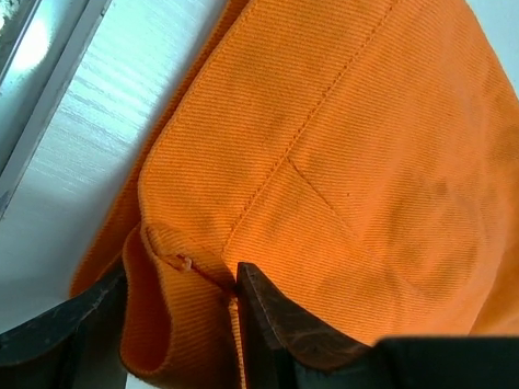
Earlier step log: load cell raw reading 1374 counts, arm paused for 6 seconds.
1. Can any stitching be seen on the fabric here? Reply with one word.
Yes
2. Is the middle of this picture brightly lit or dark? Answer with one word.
Bright
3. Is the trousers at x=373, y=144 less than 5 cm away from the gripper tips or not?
no
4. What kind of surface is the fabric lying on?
It is lying on a smooth, pale, whitish surface.
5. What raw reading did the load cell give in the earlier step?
The load cell gave a raw reading of 1374 counts.
